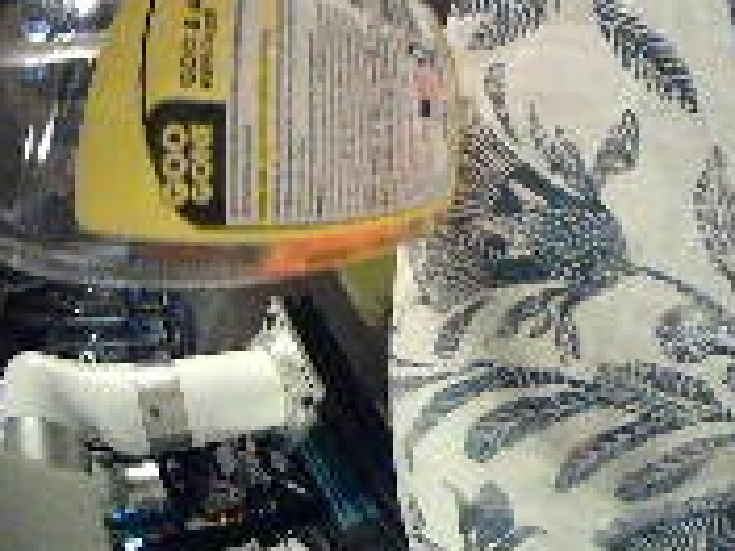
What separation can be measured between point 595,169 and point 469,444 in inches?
4.52

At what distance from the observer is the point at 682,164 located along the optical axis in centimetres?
5.5

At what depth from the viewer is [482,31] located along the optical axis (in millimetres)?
99

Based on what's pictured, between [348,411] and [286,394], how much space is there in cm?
7.3

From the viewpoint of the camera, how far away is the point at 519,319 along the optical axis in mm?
101

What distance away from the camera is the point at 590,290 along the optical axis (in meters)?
0.08

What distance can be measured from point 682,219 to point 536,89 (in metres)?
0.07

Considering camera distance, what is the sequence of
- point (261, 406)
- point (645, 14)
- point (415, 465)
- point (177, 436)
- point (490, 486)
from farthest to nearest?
point (261, 406) > point (177, 436) > point (415, 465) > point (490, 486) > point (645, 14)

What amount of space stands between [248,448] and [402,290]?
1.344 feet

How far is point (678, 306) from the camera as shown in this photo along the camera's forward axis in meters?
0.06

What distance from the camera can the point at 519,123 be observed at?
93 millimetres

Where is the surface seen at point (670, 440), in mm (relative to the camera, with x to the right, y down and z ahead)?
(86, 57, 63)

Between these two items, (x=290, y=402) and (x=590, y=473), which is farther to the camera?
(x=290, y=402)

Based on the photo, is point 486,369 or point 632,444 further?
point 486,369

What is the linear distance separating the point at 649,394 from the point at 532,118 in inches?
3.89

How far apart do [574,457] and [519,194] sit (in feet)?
0.31

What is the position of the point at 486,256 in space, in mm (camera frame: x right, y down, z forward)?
(43, -6, 109)

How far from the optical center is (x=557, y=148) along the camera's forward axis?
0.08m

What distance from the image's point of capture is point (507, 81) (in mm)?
94

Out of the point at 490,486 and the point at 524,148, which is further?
the point at 490,486

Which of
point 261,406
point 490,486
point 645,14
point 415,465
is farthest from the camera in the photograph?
point 261,406

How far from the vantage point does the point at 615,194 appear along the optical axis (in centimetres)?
7.2

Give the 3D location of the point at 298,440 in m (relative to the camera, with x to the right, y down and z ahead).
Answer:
(-0.085, 0.196, 0.361)
